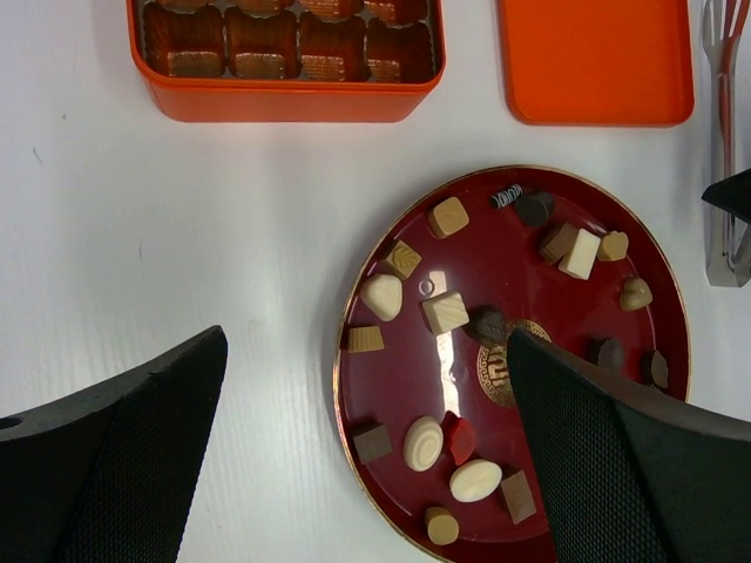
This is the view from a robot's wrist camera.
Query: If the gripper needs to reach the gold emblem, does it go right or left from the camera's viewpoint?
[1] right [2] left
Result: [1] right
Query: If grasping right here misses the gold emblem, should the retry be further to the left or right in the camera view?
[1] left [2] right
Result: [2] right
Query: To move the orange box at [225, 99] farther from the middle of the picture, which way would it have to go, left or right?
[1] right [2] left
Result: [2] left
